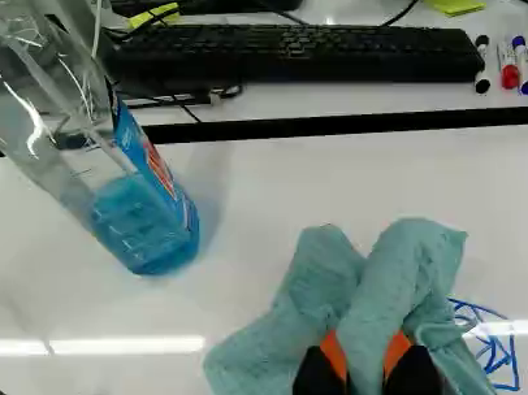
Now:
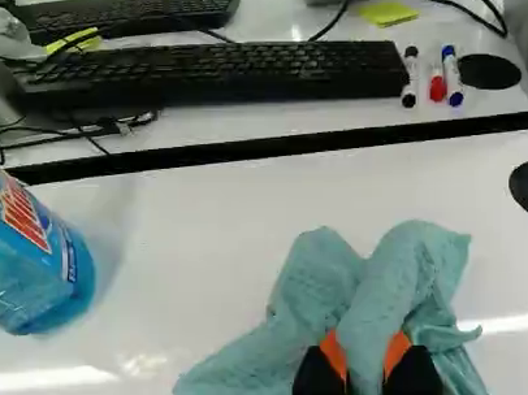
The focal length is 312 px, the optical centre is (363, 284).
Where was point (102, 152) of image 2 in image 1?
[194, 120]
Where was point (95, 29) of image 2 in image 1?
[176, 4]
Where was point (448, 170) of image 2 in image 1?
[522, 154]
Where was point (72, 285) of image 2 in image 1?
[189, 232]
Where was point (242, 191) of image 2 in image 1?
[327, 163]
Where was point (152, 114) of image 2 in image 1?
[239, 88]
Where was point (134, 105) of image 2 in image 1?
[221, 78]
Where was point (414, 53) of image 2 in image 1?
[485, 42]
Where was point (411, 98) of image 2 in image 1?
[486, 84]
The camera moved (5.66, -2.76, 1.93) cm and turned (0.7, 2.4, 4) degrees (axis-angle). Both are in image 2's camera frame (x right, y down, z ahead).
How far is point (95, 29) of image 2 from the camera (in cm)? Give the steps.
Same point in image 1: (176, 4)
Lens distortion: too large to triangulate
Depth by eye ≈ 43.5 cm
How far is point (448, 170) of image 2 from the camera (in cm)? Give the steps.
Same point in image 1: (522, 154)
Lens distortion: small
Without the rotation = (522, 154) rotated by (-0.7, -2.4, -4) degrees = (496, 151)
Shift in x = 496 − 448 = 48 px
Pixels from centre = 496 − 363 = 133 px
Depth = (focal length × move right − pixels from centre × move ahead) / shift = (312 × 5.66 − 133 × 1.93) / 48 = (1765.92 − 256.69) / 48 = 1509.23 / 48 = 31.4 cm
